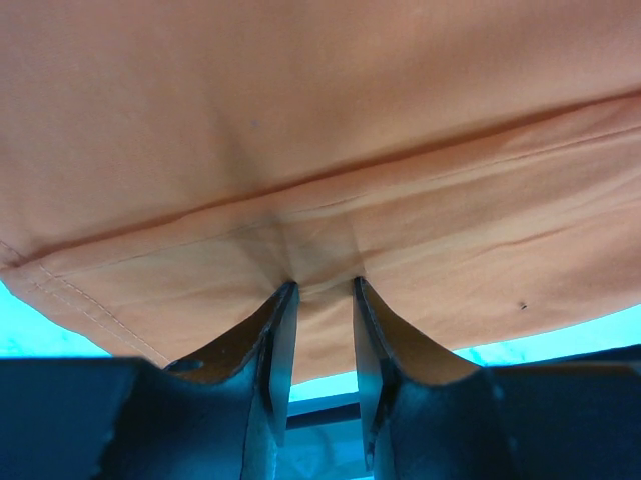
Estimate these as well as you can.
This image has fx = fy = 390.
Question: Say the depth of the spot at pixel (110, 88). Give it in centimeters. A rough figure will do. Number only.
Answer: 9

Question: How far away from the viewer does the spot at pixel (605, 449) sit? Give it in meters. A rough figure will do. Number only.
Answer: 0.03

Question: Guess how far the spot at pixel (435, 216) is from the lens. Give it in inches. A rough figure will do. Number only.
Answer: 5

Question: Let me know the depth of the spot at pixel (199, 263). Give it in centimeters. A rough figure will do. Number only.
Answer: 14

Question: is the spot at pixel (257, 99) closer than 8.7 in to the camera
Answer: yep

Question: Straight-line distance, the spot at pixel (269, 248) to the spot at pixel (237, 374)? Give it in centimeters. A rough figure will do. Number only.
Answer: 7

